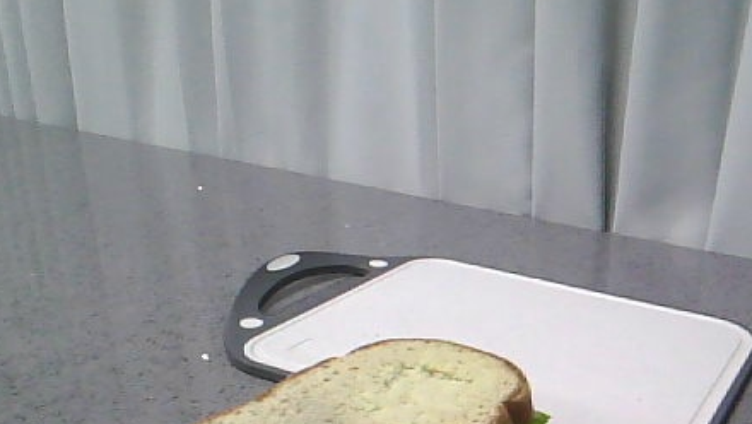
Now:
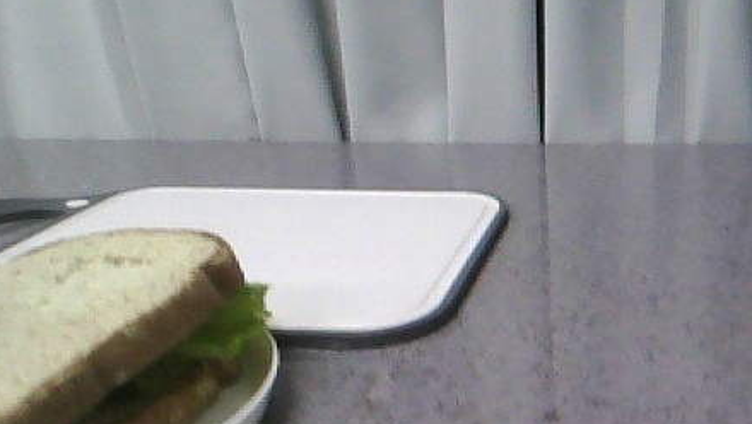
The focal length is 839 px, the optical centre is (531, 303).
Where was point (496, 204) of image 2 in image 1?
[751, 340]
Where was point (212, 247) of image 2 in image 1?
[514, 381]
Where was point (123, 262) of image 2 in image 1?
[437, 374]
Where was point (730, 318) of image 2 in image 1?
out of view
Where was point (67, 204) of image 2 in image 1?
[370, 263]
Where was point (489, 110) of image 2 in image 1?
out of view
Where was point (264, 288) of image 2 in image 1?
[545, 417]
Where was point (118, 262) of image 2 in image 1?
[433, 373]
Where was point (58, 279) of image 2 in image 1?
[386, 383]
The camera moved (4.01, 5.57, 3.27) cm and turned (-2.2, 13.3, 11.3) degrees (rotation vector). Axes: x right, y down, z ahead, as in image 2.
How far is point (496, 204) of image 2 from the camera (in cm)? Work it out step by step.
Match in image 1: (751, 340)
Lens distortion: small
Corrected for the turn = (751, 340) rotated by (2.2, -13.3, -11.3) degrees = (552, 284)
Parallax in y = 284 - 204 = 80 px
Pixels from centre = 284 - 303 = -19 px
Depth = (focal length * move down - pixels from centre * move ahead) / parallax = (839 * 5.57 - (-19) * 3.27) / 80 = (4673.23 - (-62.13)) / 80 = 4735.36 / 80 = 59.2 cm
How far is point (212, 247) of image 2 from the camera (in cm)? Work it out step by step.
Match in image 1: (514, 381)
Lens distortion: small
Corrected for the turn = (514, 381) rotated by (2.2, -13.3, -11.3) degrees = (329, 372)
Parallax in y = 372 - 247 = 125 px
Pixels from centre = 372 - 303 = 69 px
Depth = (focal length * move down - pixels from centre * move ahead) / parallax = (839 * 5.57 - 69 * 3.27) / 125 = (4673.23 - 225.63) / 125 = 4447.6 / 125 = 35.6 cm
